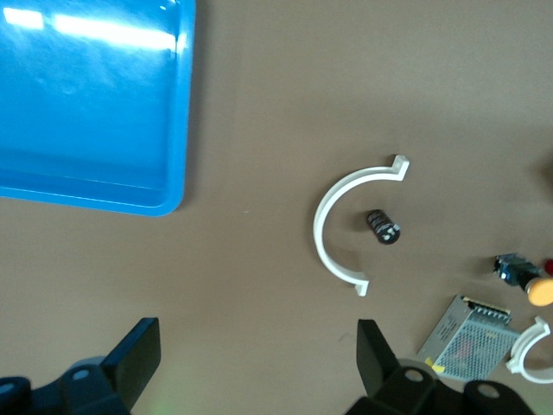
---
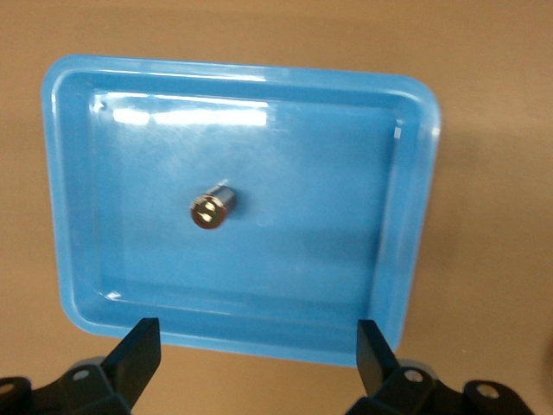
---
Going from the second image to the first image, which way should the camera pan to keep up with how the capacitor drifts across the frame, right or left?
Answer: Right
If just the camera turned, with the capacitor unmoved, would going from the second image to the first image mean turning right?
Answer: No
